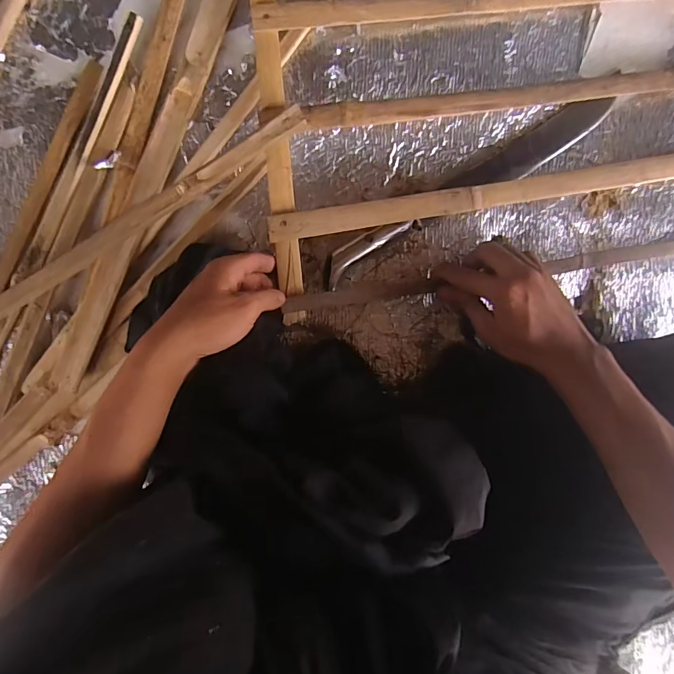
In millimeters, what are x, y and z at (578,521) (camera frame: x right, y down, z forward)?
(229, 174, 413)

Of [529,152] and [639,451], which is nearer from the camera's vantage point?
[639,451]

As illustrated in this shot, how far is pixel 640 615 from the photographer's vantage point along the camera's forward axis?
0.395 metres

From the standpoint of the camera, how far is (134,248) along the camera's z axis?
0.434 m

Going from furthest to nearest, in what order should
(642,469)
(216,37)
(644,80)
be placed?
(644,80), (216,37), (642,469)

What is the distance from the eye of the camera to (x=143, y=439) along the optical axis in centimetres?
32.0

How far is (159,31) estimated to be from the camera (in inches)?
15.85

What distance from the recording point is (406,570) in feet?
1.077

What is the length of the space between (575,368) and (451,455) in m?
0.137

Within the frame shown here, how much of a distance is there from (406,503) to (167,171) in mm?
388

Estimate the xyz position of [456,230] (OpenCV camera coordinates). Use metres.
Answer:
(0.136, -0.123, 0.481)

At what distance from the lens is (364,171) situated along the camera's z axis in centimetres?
46.6

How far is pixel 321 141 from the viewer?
45.1cm

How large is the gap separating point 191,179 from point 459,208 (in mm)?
267

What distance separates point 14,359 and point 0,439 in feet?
0.300

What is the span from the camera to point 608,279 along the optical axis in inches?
19.97

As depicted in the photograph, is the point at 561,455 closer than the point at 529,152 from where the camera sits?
Yes

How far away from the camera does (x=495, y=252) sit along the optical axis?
418 millimetres

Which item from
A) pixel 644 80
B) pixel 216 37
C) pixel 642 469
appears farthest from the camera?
pixel 644 80

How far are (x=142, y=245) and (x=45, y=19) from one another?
0.236 metres

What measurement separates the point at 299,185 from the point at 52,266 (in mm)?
274

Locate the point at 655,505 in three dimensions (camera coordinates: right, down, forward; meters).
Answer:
(0.249, 0.131, 0.342)
